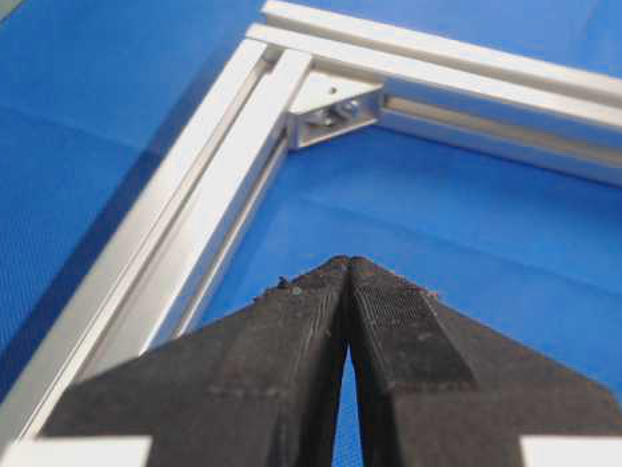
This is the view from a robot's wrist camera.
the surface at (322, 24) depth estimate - 34.0 centimetres
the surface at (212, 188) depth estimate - 28.0 centimetres
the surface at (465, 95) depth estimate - 31.4 centimetres
